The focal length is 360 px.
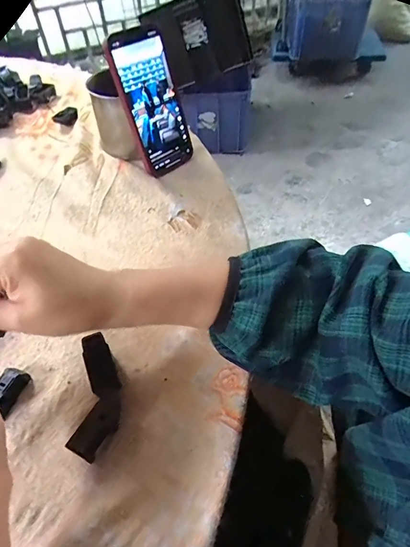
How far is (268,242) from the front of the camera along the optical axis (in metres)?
1.582

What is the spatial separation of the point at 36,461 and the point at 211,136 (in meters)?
1.922

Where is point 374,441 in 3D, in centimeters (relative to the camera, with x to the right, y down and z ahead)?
(13.8, 13.7, 29.6)

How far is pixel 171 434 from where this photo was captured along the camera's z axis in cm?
28.0

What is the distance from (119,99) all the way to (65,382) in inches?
12.93

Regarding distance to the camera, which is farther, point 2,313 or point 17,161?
point 17,161

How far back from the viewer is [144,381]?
0.306 meters

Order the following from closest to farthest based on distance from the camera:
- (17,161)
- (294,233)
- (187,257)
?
(187,257) → (17,161) → (294,233)

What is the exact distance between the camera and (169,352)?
1.050 ft

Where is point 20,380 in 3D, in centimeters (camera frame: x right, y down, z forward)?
(-14.9, 8.7, 29.6)

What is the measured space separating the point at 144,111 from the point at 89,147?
129 mm

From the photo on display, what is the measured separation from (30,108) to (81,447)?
1.898ft

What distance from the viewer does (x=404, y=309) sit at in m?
0.267

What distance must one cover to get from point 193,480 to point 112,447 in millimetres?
65

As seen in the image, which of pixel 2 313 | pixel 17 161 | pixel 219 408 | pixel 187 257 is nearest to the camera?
pixel 2 313

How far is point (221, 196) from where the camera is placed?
1.481 feet

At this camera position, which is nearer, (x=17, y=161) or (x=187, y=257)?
(x=187, y=257)

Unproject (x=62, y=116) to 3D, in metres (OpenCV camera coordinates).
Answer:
(-0.223, -0.245, 0.568)

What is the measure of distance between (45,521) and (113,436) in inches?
2.58

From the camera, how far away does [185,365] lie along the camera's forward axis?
0.313m

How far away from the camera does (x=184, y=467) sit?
10.43 inches

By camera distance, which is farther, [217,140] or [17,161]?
[217,140]

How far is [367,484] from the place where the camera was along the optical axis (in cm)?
32.7
